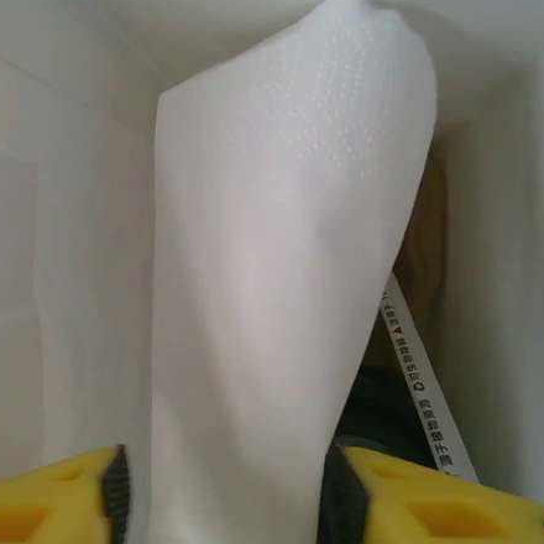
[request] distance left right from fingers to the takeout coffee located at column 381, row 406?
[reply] Right 0.059 m.
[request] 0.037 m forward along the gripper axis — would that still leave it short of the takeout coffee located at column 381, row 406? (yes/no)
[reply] Yes.
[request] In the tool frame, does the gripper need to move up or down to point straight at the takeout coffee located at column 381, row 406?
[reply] Down.
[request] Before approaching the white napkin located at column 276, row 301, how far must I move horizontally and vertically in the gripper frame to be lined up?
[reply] Right 0.008 m, then up 0.034 m.
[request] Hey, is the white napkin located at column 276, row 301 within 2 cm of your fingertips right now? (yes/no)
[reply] No.
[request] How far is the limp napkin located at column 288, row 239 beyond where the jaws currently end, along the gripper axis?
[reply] 0.009 m.
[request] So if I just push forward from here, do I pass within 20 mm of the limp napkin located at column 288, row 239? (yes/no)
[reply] No.
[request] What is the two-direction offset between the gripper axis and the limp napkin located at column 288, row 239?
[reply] Right 0.010 m, then up 0.044 m.
